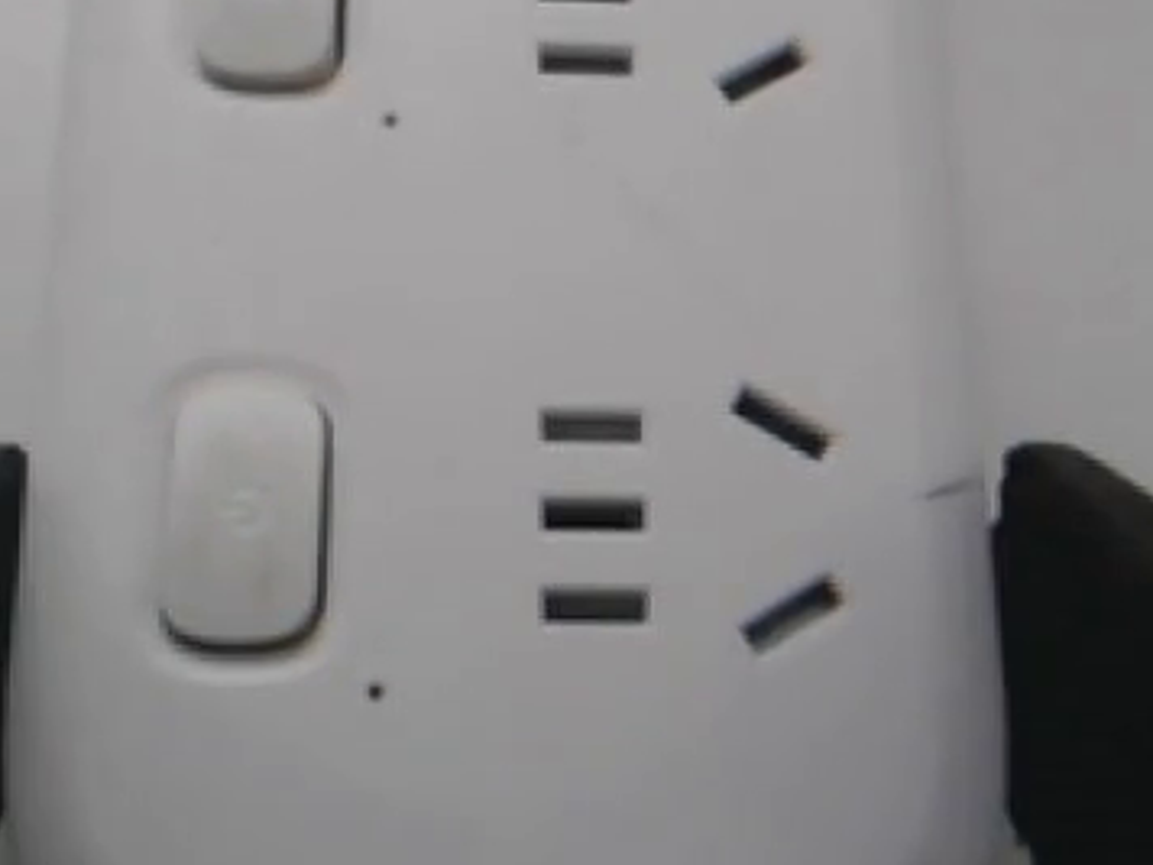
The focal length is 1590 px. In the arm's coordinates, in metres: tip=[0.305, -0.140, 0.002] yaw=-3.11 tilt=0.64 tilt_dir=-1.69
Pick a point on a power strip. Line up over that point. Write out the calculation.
Power strip: at (513, 309)
Going straight down, the gripper lands at: (528, 625)
Offset right in the picture ≈ -0.002 m
Offset up in the picture ≈ 0.023 m
Picture right, in the arm's axes = (cos(yaw), sin(yaw)) = (cos(-3.11), sin(-3.11)) = (-1.000, -0.032)
Picture up, in the arm's axes = (-sin(yaw), cos(yaw)) = (0.032, -1.000)
Move = offset right × picture right + offset up × picture up = -0.002 × (-1.000, -0.032) + 0.023 × (0.032, -1.000) = (0.003, -0.023) m
Goal = tip + move = (0.305, -0.140) + (0.003, -0.023) = (0.308, -0.163) m
Length of the move = √(0.003² + (-0.023)²) = 0.023 m
Lined up to begin with (within 0.02 m)? 0.023 ≥ 0.02, so no
